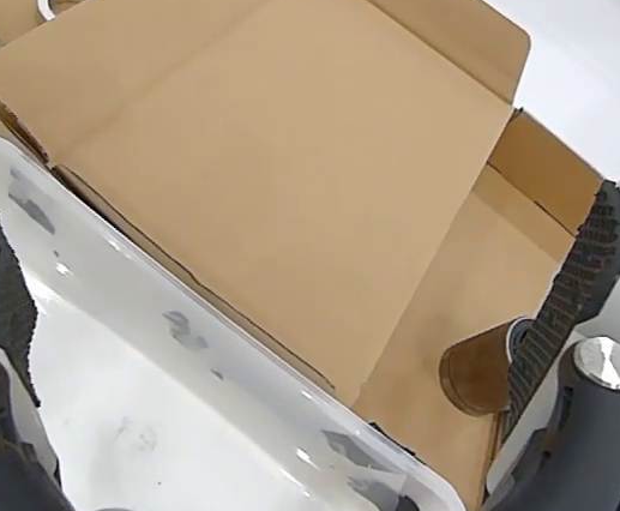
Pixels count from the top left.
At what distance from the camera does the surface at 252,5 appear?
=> approx. 410mm
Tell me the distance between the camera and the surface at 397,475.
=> approx. 290mm
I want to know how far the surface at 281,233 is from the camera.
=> approx. 341mm
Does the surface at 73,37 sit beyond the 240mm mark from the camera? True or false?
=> true
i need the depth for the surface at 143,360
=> approx. 342mm
